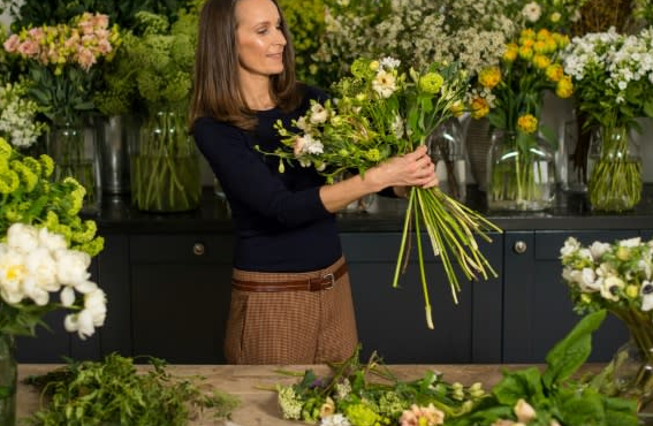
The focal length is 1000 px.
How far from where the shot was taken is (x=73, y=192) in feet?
5.36

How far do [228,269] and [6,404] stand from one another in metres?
1.73

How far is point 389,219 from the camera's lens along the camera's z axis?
3.25 m

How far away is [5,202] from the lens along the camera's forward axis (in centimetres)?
154

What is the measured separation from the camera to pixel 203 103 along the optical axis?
2.48 m

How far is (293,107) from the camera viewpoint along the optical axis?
2.56 metres

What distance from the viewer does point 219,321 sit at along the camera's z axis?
3323 millimetres

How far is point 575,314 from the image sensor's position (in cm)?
326

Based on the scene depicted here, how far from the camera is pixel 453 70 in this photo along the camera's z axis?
2.10 metres

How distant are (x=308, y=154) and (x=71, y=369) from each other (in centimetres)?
64

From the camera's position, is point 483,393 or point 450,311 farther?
point 450,311

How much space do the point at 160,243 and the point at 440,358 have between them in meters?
1.00

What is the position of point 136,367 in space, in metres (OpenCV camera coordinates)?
(-0.36, 0.29, 1.88)

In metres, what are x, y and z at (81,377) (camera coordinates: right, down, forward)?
(-0.42, 0.28, 1.71)

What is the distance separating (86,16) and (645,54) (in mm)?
1812

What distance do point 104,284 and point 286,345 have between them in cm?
98

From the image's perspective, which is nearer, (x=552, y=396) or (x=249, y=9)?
(x=552, y=396)

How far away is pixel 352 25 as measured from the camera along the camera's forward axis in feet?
10.9

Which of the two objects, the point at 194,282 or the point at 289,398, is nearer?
the point at 289,398

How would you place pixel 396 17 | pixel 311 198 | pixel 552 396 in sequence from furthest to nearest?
pixel 396 17
pixel 311 198
pixel 552 396

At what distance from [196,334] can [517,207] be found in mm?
1143

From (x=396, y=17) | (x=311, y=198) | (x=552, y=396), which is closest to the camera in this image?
(x=552, y=396)

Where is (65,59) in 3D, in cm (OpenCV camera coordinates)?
(-86, -50, 326)
